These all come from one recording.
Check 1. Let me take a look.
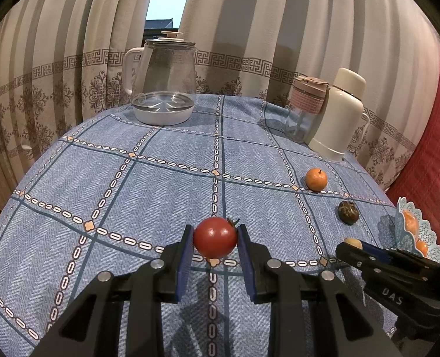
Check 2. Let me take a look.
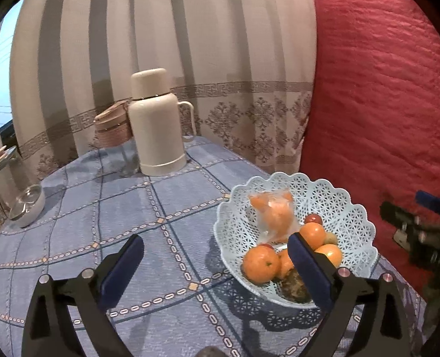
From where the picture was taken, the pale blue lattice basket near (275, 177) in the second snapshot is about 11.2 in away.
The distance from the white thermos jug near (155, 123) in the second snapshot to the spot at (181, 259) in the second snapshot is 10.9 in.
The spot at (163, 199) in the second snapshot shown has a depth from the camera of 12.8 in.
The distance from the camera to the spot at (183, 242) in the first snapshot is 3.9 in.
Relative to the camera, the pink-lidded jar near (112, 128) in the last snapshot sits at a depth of 13.3 in.
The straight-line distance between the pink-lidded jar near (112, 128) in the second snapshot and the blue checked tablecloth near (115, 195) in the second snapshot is 5.9 in.
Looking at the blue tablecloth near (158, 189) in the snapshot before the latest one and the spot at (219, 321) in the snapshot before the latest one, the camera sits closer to the spot at (219, 321) in the snapshot before the latest one.
